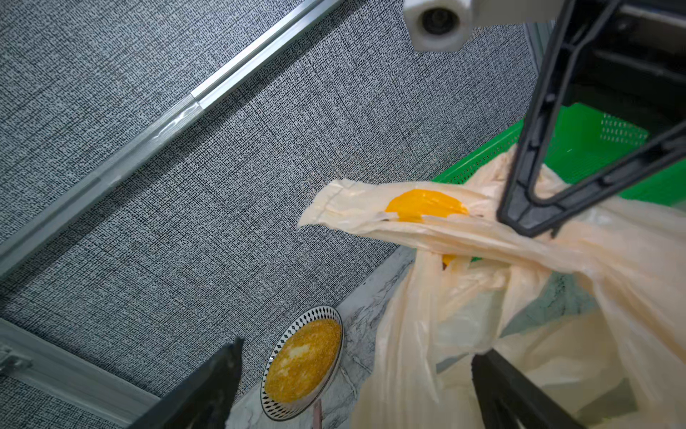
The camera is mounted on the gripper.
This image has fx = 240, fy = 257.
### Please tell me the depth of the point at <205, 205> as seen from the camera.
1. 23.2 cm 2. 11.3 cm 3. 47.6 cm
3.

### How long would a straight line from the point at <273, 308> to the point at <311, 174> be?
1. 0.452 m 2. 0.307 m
2.

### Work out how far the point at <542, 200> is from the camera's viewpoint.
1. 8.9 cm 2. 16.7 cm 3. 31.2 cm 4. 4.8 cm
1.

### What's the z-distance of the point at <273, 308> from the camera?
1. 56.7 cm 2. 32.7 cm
1.

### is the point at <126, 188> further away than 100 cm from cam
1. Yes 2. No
2.

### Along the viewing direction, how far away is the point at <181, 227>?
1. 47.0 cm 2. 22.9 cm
1.

